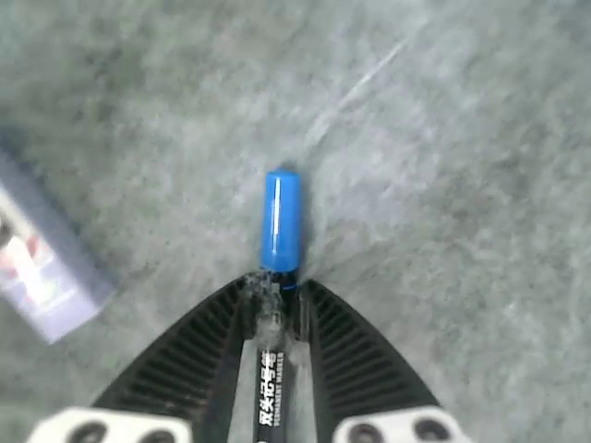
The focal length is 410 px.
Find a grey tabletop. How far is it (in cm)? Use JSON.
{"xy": [443, 138], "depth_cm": 13.2}
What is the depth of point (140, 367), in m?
0.09
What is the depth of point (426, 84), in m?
0.13
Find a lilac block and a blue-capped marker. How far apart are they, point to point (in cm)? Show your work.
Lilac block: at (42, 263), depth ≈ 11.7 cm
Blue-capped marker: at (282, 222), depth ≈ 12.9 cm
Difference across the image ≈ 6.8 cm
Depth difference = 12.9 - 11.7 = 1.2 cm
Total distance = √(difference across the image² + depth difference²) = √(6.8² + 1.2²) = 6.9 cm
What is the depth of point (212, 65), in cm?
12.6
